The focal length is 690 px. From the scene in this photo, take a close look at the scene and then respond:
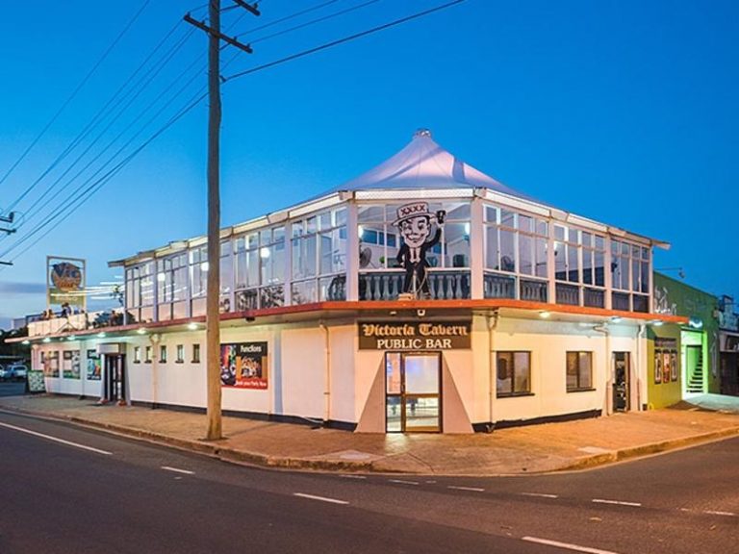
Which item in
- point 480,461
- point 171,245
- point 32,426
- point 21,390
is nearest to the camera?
point 480,461

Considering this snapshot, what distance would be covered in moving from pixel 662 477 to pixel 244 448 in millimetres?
8500

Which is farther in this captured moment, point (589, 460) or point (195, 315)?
point (195, 315)

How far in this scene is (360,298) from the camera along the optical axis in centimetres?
1778

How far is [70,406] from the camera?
28516 millimetres

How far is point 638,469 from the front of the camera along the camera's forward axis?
42.7 feet

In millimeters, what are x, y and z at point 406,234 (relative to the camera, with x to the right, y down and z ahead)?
(959, -1108, 17906)

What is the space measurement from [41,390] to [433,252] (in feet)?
90.9

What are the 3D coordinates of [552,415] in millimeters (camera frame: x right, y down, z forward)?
(5249, 3954, 19812)

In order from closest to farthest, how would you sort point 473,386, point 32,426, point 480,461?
point 480,461 < point 473,386 < point 32,426

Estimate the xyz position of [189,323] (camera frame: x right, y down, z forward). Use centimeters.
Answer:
(-589, 152, 2259)

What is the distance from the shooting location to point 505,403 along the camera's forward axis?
1836 centimetres

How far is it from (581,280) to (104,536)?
17.2 metres

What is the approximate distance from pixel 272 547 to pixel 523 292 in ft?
44.4

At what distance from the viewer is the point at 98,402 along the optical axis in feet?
97.3

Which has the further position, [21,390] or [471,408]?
[21,390]

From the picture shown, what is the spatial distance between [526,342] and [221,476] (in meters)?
10.2

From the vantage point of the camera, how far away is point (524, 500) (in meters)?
9.84

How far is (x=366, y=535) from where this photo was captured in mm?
7641

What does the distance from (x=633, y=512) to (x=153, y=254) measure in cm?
2261

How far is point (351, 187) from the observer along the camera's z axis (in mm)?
19938

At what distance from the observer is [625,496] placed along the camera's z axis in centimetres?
1014
